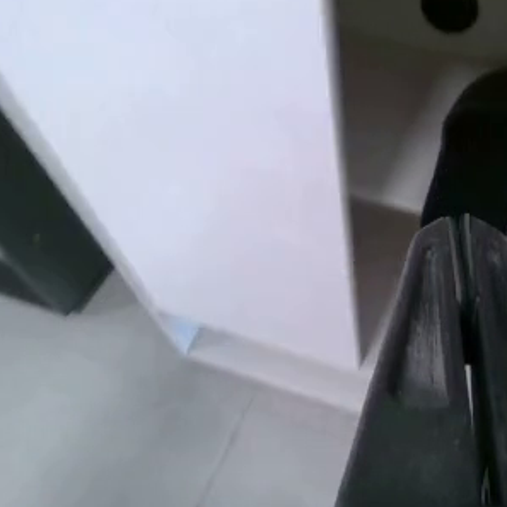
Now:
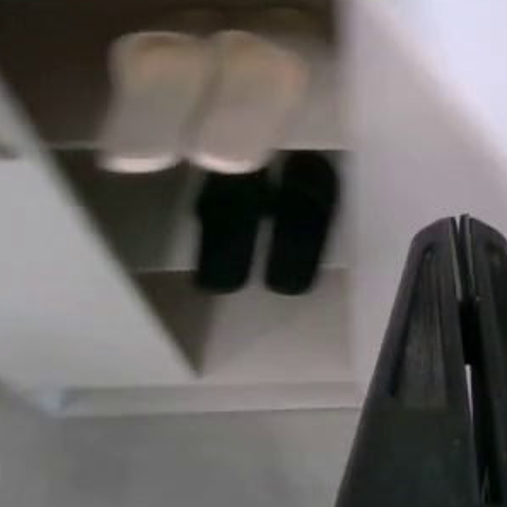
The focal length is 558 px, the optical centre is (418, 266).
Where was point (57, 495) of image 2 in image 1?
[154, 446]
